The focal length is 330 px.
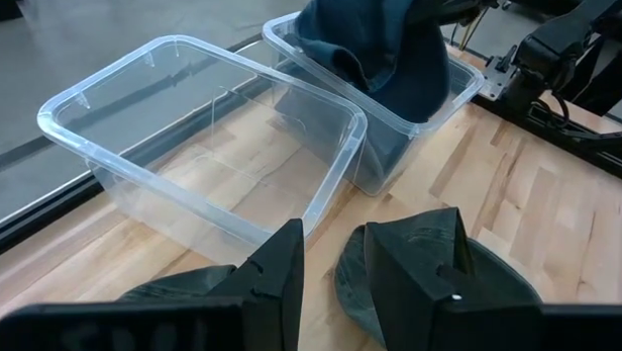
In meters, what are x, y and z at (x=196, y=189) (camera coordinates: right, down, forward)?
(-0.155, 0.019, 0.441)

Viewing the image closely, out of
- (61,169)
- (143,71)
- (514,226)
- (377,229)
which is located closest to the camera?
(377,229)

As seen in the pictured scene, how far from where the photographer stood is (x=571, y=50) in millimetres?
532

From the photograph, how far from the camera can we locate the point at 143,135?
407 mm

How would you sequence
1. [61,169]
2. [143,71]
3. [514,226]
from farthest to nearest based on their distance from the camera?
[61,169] > [514,226] > [143,71]

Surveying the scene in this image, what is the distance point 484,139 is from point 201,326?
704 mm

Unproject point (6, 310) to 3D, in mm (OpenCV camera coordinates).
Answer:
(-297, 131, 312)

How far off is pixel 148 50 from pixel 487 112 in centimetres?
65.6

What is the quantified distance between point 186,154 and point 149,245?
14.6 centimetres

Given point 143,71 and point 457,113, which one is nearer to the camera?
point 143,71

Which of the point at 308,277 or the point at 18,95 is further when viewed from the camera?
the point at 18,95

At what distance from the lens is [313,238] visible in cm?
42.9

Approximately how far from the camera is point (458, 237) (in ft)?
1.273

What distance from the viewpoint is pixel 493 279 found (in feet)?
1.430

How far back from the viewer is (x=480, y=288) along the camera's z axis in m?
0.065

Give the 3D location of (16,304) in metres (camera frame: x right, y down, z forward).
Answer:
(-0.291, 0.128, 0.316)

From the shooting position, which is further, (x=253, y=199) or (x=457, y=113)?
(x=457, y=113)

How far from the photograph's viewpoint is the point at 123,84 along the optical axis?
0.351m

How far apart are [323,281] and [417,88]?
27.2 centimetres

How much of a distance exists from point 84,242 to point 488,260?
20.09 inches

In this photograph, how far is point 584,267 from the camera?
47.6 centimetres

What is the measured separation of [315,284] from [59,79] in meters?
2.024

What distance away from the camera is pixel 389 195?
1.641 ft
